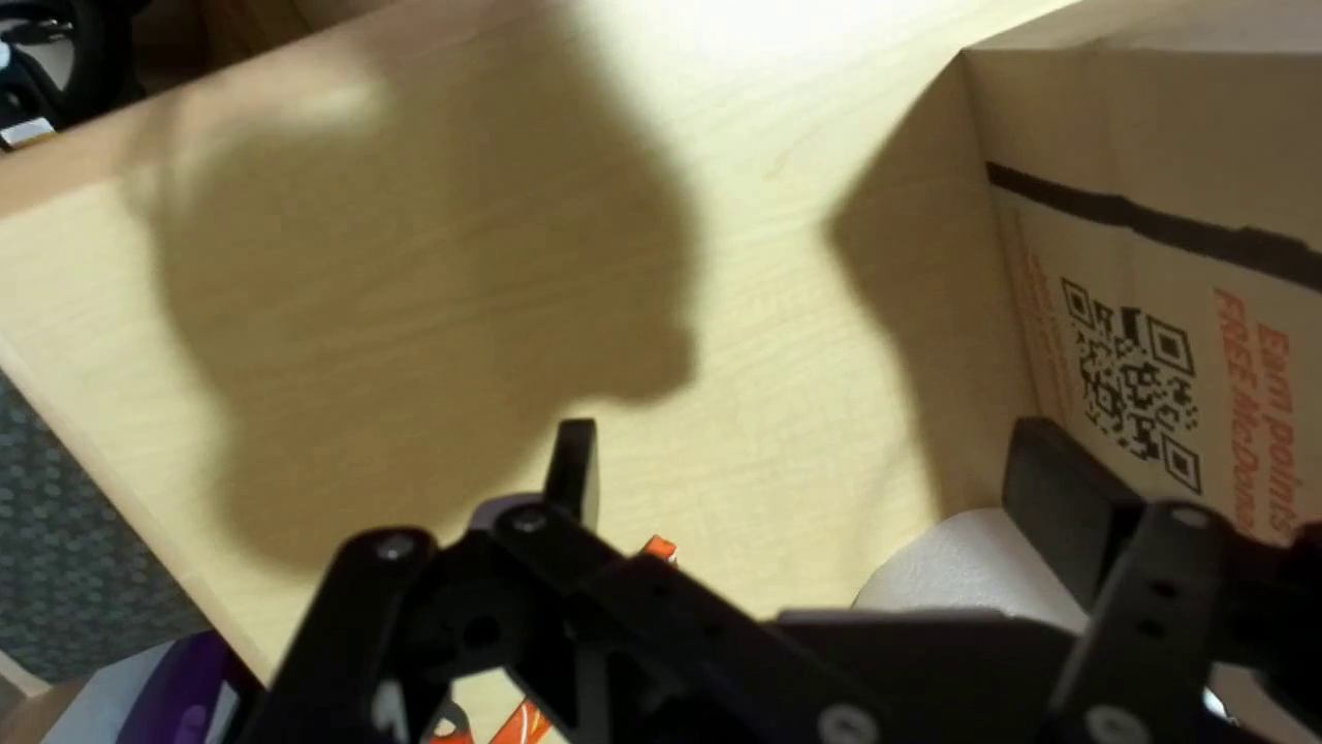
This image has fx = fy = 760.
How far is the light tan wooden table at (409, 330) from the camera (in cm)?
39.7
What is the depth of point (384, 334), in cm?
39.9
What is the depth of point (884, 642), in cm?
9.2
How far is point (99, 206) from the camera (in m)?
0.36
